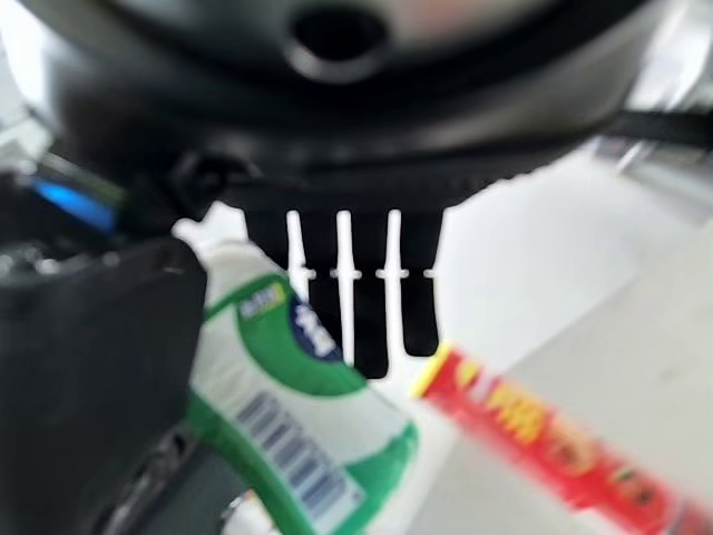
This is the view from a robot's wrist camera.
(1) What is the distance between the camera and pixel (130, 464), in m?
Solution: about 0.074 m
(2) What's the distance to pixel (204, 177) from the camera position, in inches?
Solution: about 2.9 in
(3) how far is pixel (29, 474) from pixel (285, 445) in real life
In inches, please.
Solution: about 2.0 in
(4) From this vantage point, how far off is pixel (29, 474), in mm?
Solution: about 62 mm
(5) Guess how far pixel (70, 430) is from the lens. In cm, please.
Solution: about 6.3 cm
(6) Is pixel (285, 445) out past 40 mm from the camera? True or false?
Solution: true
